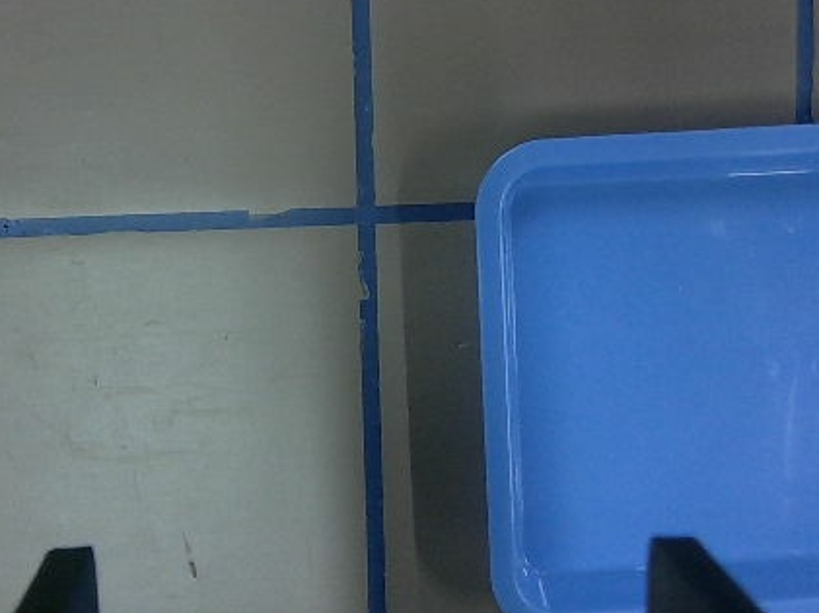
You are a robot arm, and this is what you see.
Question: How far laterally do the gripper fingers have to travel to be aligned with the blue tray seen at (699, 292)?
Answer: Right: 208 millimetres

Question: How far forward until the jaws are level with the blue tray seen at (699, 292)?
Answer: ~340 millimetres

